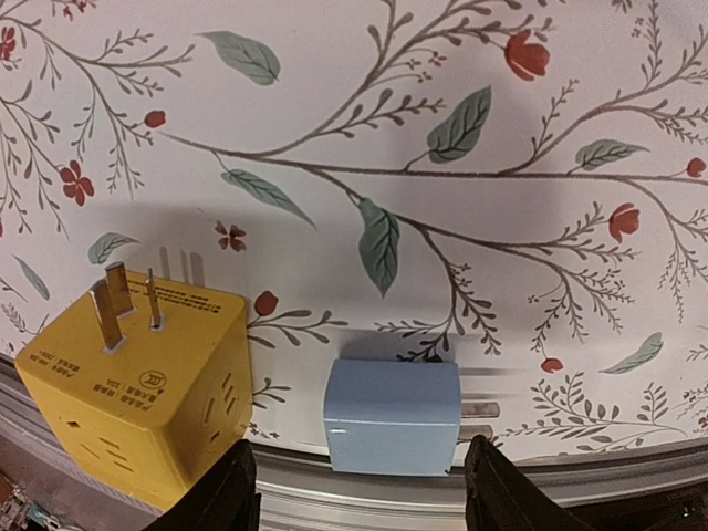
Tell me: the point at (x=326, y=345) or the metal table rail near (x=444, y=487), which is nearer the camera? The point at (x=326, y=345), I think.
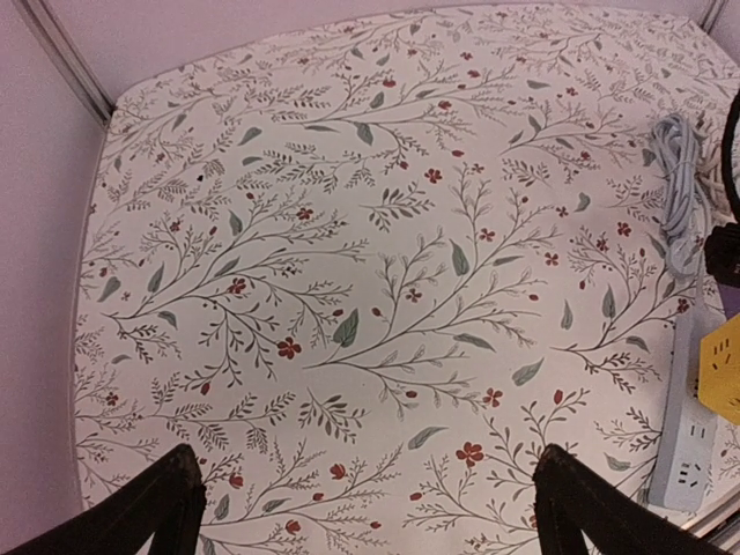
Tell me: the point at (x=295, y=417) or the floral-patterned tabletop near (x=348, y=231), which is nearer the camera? The point at (x=295, y=417), I think.
